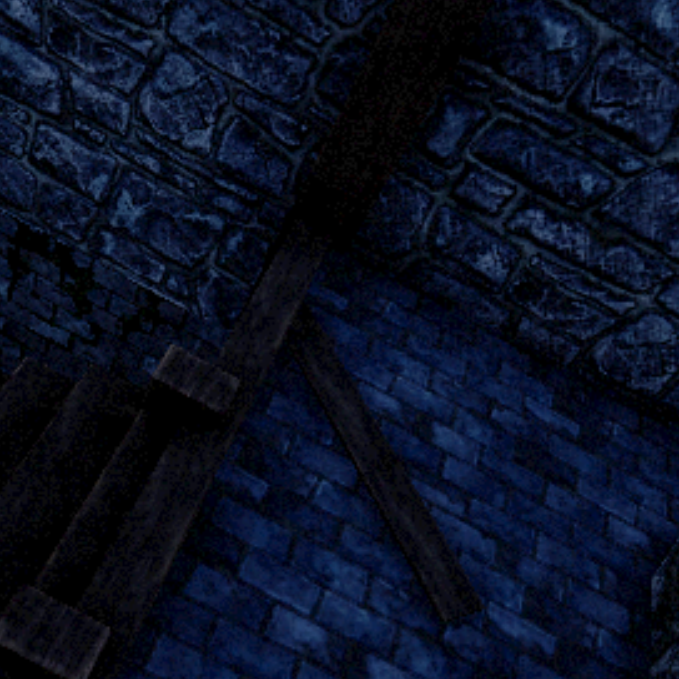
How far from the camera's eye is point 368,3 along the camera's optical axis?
4.39 metres

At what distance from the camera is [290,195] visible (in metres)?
5.03

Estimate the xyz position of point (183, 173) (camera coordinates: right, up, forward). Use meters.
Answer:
(-0.98, 0.97, 5.09)

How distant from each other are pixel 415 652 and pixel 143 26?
3553 mm

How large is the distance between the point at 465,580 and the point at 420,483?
1.81 feet

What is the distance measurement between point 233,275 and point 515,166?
1789 mm

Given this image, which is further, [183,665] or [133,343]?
[133,343]

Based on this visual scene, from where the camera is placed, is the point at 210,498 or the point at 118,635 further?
the point at 210,498

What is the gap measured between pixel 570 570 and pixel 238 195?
2.84 meters

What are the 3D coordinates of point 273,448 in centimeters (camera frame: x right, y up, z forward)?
(-32, -52, 378)

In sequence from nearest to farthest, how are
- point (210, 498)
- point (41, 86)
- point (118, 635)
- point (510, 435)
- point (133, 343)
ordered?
point (118, 635), point (210, 498), point (510, 435), point (41, 86), point (133, 343)

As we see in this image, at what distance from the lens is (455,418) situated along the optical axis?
4510 millimetres

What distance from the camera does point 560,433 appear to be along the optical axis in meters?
4.82

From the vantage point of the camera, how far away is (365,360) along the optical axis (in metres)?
4.51

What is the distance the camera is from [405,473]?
401 cm

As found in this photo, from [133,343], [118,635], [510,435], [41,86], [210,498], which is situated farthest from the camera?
[133,343]

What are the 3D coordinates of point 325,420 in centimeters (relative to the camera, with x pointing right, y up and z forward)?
(-9, -42, 406)

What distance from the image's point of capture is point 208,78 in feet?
15.6

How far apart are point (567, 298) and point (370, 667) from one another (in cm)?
263

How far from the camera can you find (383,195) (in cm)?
492

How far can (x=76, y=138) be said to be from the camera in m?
5.11

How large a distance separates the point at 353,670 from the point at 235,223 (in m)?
3.00
